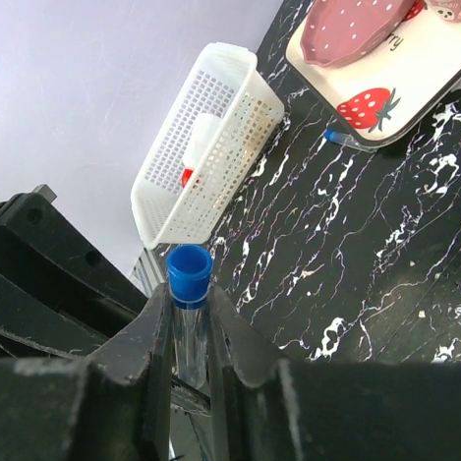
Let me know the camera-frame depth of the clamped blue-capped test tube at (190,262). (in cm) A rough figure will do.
11
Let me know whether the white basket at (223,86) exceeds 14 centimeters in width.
yes
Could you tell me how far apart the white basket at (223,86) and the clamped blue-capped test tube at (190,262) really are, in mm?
727
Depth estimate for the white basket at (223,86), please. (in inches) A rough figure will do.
30
